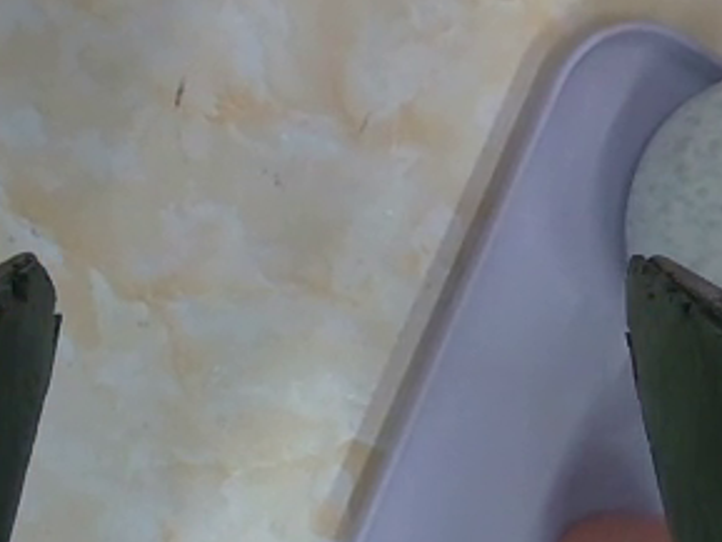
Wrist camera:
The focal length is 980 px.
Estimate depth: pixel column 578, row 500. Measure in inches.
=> 12.7 inches.
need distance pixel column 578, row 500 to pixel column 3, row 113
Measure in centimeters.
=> 21.2 centimeters.
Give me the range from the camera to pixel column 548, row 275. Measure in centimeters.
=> 31.5 centimeters.
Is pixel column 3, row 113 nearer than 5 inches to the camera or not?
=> No.
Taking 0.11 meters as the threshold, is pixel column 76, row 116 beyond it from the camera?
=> Yes.
